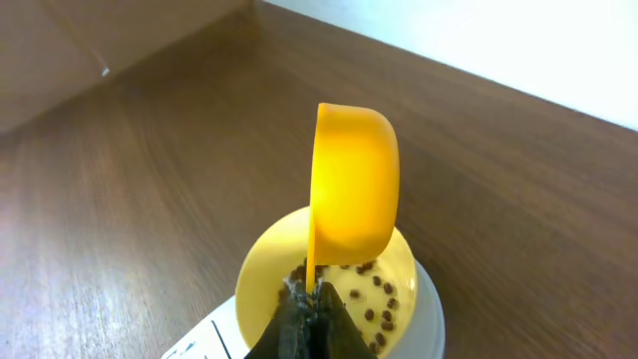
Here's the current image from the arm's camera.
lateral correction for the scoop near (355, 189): Right.
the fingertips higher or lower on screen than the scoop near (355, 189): Lower.
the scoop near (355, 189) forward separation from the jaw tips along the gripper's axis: 16 mm.
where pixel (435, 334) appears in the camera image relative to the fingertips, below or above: Below.
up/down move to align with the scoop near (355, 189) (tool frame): Up: 27 mm.
